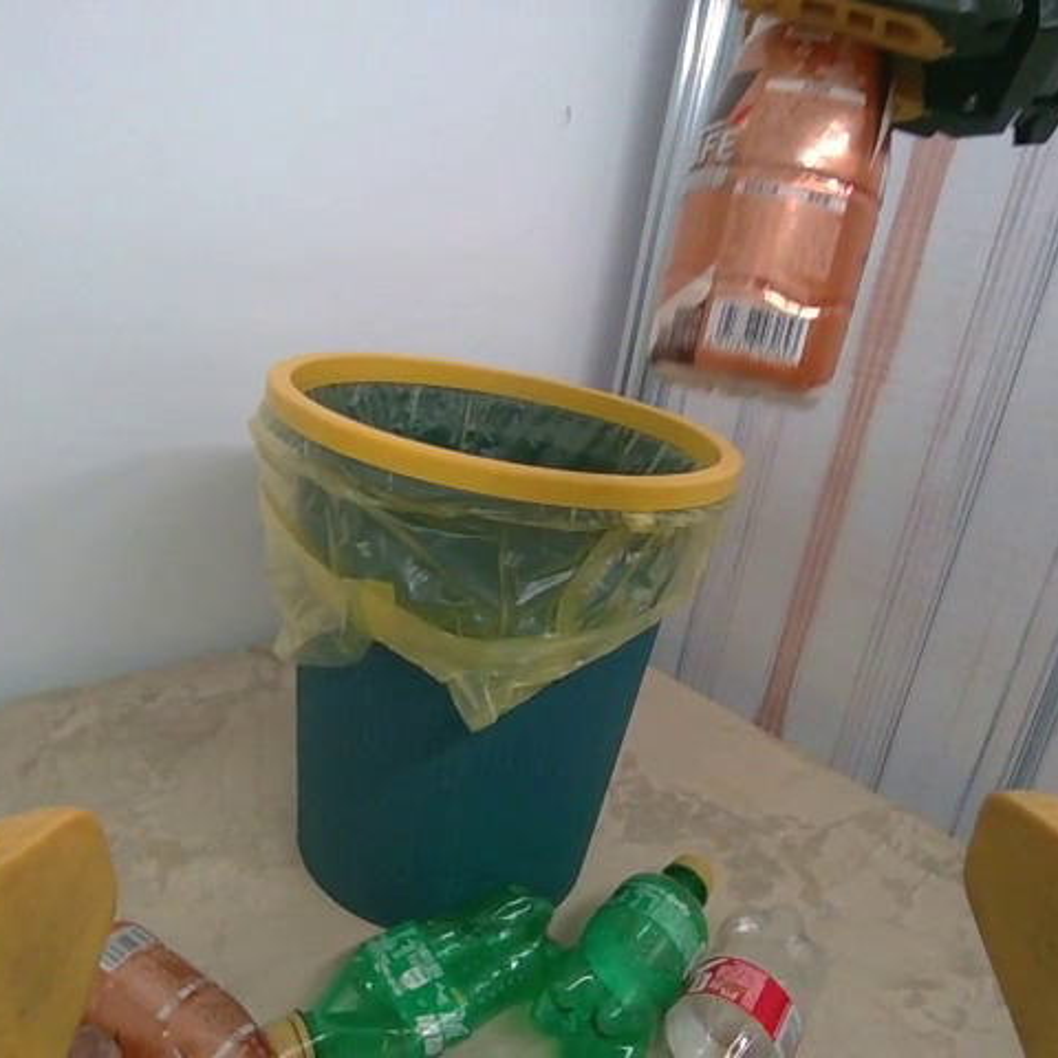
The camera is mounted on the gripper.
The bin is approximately 22cm in width.
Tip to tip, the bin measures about 37cm.
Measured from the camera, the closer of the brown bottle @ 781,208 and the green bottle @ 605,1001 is the brown bottle.
